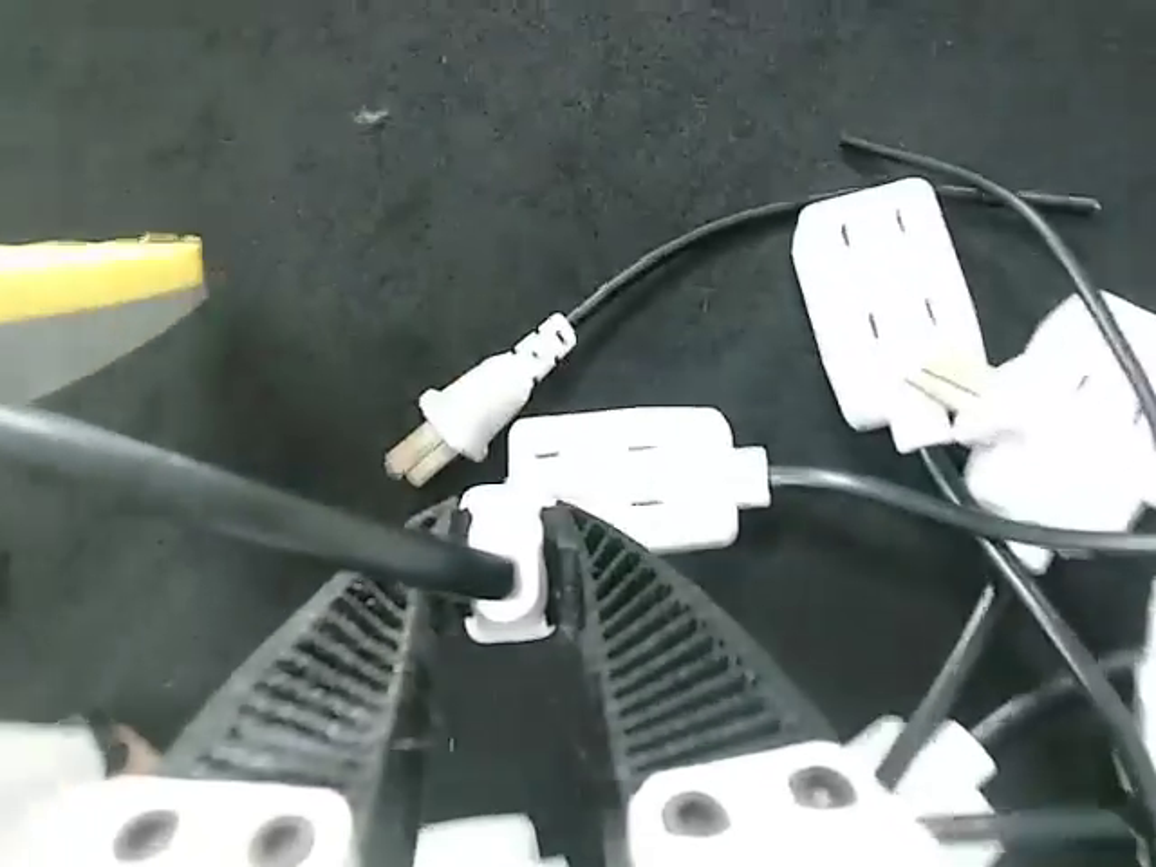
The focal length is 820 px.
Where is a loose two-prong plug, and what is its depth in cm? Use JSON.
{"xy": [475, 401], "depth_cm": 18.8}
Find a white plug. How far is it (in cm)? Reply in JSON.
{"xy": [508, 522], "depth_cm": 12.7}
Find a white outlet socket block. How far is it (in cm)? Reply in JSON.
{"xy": [622, 475], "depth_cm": 17.3}
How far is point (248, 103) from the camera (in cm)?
23.8
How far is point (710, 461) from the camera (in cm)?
17.3
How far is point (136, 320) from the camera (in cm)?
15.2
